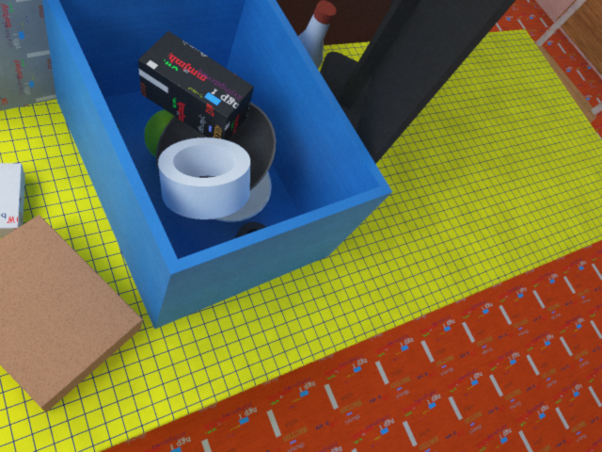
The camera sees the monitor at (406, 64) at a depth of 673mm.
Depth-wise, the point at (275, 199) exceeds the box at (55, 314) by 232mm.
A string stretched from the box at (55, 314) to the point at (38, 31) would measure 372mm.
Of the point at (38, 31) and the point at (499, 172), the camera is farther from the point at (499, 172).
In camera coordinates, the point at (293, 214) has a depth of 824mm.
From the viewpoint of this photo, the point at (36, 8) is 617mm away.
